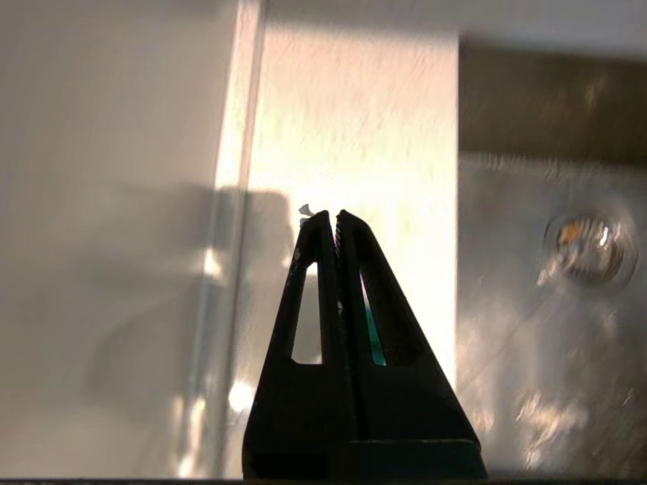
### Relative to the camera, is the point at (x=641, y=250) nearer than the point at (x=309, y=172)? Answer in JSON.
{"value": false}

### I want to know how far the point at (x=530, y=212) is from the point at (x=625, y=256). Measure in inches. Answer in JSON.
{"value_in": 5.7}

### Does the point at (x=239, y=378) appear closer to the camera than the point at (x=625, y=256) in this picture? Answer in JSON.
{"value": true}

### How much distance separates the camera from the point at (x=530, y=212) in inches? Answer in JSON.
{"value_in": 23.6}

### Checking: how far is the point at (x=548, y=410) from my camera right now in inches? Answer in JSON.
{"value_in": 20.5}

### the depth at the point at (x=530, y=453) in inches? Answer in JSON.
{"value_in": 19.9}

